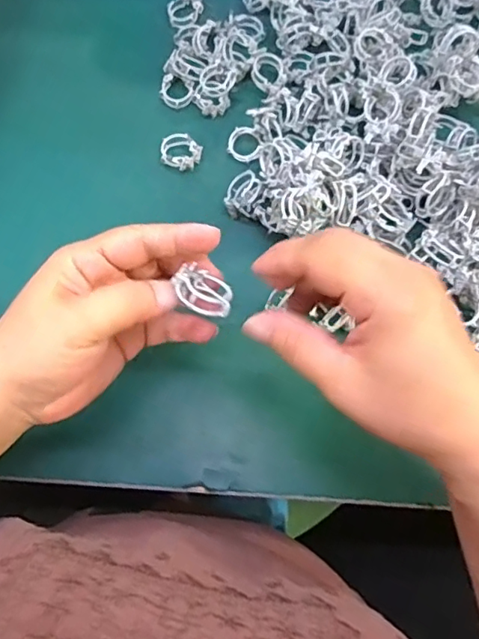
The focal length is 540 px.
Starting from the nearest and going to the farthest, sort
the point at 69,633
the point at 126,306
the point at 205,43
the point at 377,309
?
the point at 69,633 → the point at 377,309 → the point at 126,306 → the point at 205,43

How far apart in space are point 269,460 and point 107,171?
0.230 meters

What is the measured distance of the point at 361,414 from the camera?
0.750ft

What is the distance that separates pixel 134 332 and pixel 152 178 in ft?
0.471

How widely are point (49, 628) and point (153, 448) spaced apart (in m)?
0.141

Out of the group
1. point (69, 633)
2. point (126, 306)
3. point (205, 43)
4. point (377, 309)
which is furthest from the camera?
point (205, 43)

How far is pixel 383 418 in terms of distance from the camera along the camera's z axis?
22.2 centimetres

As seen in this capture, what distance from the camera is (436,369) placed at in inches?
8.54

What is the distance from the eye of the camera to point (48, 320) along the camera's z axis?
24.3 cm

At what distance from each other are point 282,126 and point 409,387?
0.235m

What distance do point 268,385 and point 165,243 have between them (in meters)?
0.126

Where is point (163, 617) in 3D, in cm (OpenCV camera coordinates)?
(-2.9, 10.8, 20.8)

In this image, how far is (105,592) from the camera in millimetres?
211

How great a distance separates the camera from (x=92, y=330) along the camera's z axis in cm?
24.1

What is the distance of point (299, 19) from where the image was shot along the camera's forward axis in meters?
0.396

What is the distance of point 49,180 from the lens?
1.244 feet

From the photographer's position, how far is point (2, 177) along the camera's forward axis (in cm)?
37.9

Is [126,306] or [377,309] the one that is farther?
[126,306]

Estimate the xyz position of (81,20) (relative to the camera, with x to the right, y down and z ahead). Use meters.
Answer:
(-0.136, -0.256, 0.429)

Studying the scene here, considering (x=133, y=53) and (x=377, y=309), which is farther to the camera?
(x=133, y=53)

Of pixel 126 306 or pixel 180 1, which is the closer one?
pixel 126 306

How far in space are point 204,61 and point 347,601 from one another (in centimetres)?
36.5

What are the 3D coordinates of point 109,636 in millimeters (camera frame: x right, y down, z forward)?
(-45, 108, 194)
